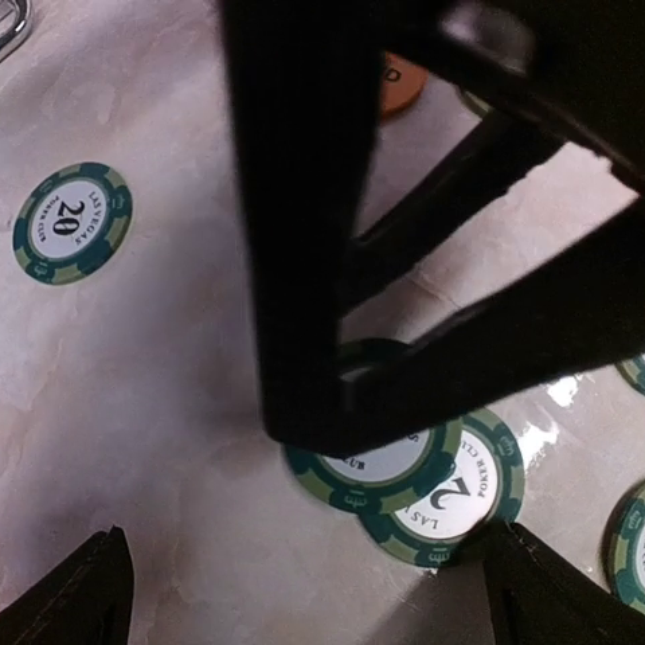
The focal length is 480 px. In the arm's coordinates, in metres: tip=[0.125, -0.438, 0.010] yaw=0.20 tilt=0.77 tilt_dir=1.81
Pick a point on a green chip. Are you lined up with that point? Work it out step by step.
Green chip: at (74, 221)
Going straight down, the gripper lands at: (307, 554)
Offset right in the image ≈ -0.066 m
Offset up in the image ≈ 0.088 m
Image right, in the arm's axes = (cos(yaw), sin(yaw)) = (cos(0.20), sin(0.20)) = (0.980, 0.199)
Image up, in the arm's axes = (-sin(yaw), cos(yaw)) = (-0.199, 0.980)
Move = offset right × image right + offset up × image up = -0.066 × (0.980, 0.199) + 0.088 × (-0.199, 0.980) = (-0.082, 0.073) m
Target = tip + move = (0.125, -0.438) + (-0.082, 0.073) = (0.043, -0.365) m
Length of the move = √((-0.082)² + 0.073²) = 0.110 m
Lined up (within 0.02 m)? 0.110 ≥ 0.02, so no
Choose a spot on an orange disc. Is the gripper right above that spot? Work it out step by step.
Orange disc: at (405, 79)
Going straight down, the gripper lands at: (307, 554)
Offset right in the image ≈ 0.034 m
Offset up in the image ≈ 0.131 m
Image right, in the arm's axes = (cos(yaw), sin(yaw)) = (cos(0.20), sin(0.20)) = (0.980, 0.199)
Image up, in the arm's axes = (-sin(yaw), cos(yaw)) = (-0.199, 0.980)
Move = offset right × image right + offset up × image up = 0.034 × (0.980, 0.199) + 0.131 × (-0.199, 0.980) = (0.007, 0.135) m
Target = tip + move = (0.125, -0.438) + (0.007, 0.135) = (0.132, -0.303) m
Length of the move = √(0.007² + 0.135²) = 0.135 m
Lined up (within 0.02 m)? 0.135 ≥ 0.02, so no
